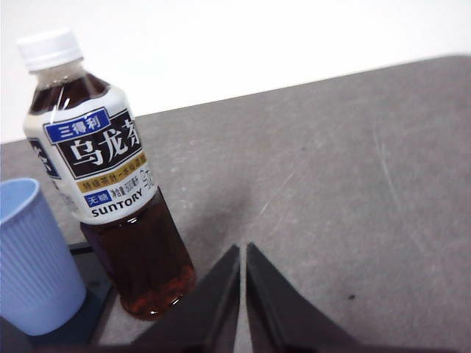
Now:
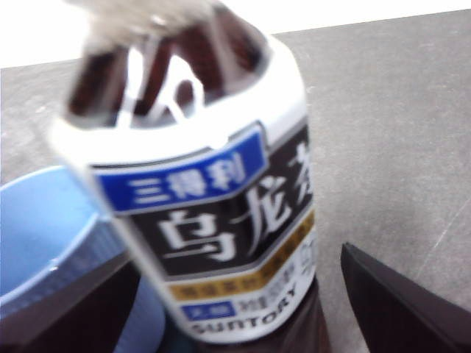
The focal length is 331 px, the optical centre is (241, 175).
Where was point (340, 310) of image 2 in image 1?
[204, 256]
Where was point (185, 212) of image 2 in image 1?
[80, 140]
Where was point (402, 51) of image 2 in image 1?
[253, 112]
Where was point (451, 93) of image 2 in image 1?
[279, 132]
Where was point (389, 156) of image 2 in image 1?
[240, 172]
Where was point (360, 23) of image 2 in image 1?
[228, 98]
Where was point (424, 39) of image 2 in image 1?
[267, 104]
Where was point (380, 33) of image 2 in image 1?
[241, 103]
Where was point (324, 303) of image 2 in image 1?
[195, 255]
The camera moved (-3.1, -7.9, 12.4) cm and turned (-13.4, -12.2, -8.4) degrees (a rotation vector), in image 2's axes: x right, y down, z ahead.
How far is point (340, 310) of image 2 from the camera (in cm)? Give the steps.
Same point in image 1: (204, 256)
Lens distortion: small
Corrected for the turn = (204, 256) rotated by (13.4, 12.2, 8.4) degrees = (269, 176)
Shift in y = 176 - 310 = -134 px
Pixels from centre = 176 - 175 = 1 px
Depth = (focal length × move down - pixels from centre × move ahead) / shift = (331 × (-7.9) - 1 × 12.4) / (-134) = (-2614.9 - 12.4) / (-134) = -2627.3 / (-134) = 19.6 cm
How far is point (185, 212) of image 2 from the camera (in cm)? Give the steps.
Same point in image 1: (80, 140)
Lens distortion: small
Corrected for the turn = (80, 140) rotated by (13.4, 12.2, 8.4) degrees = (166, 46)
Shift in y = 46 - 212 = -166 px
Pixels from centre = 46 - 175 = -129 px
Depth = (focal length × move down - pixels from centre × move ahead) / shift = (331 × (-7.9) - (-129) × 12.4) / (-166) = (-2614.9 - (-1599.6)) / (-166) = -1015.3 / (-166) = 6.1 cm
